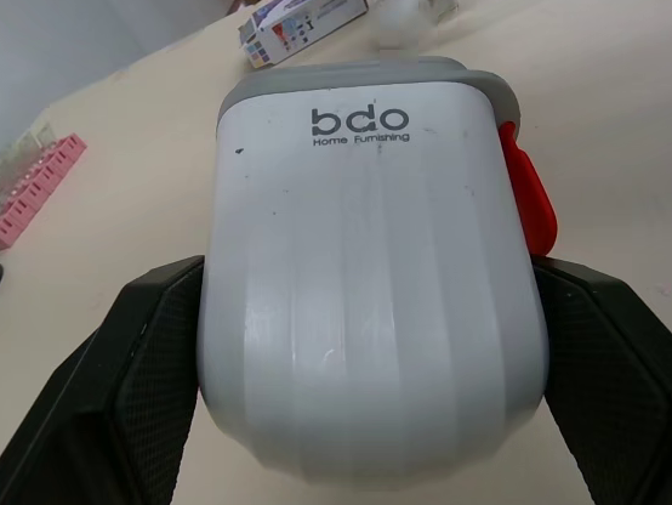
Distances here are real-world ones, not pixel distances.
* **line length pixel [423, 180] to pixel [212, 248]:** 40 mm
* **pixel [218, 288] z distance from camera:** 81 mm
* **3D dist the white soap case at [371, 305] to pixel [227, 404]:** 27 mm
